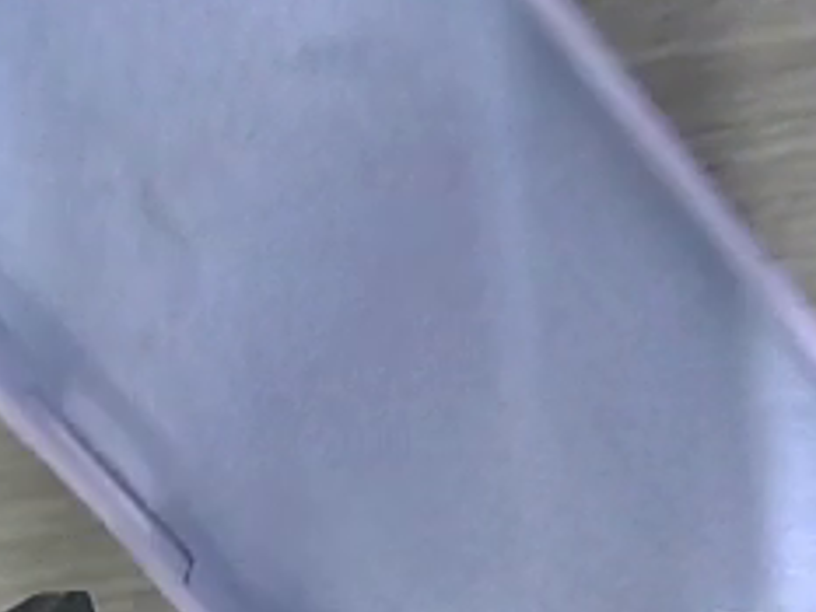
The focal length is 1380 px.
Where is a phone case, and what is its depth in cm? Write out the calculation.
Location: (415, 309)
Edges: (161, 590), (696, 172)
Size in pixels = √((696 − 161)² + (590 − 172)²) = 679 px
Actual size ≈ 8.1 cm
Distance = focal length × actual size ÷ size in pixels = 1380 × 8.1 ÷ 679 = 16.5 cm
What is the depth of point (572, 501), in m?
0.164
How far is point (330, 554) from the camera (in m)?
0.168
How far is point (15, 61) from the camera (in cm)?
15.3
